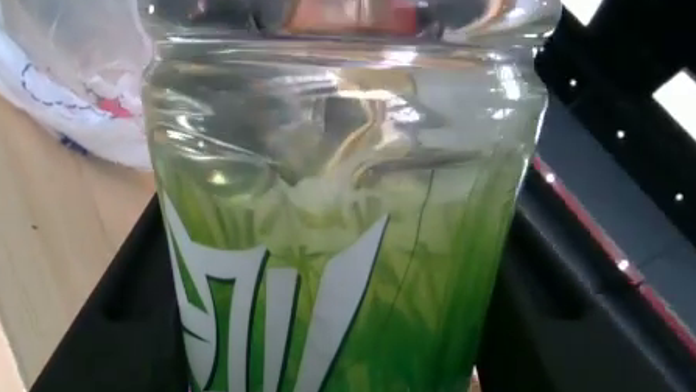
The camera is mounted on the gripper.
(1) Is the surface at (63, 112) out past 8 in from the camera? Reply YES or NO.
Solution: YES
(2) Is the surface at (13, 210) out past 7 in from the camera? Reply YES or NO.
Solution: YES
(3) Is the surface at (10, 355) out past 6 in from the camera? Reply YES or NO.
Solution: YES
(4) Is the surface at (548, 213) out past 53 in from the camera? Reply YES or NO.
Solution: YES
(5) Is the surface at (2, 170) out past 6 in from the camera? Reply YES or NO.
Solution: YES
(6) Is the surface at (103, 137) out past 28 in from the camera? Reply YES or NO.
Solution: NO
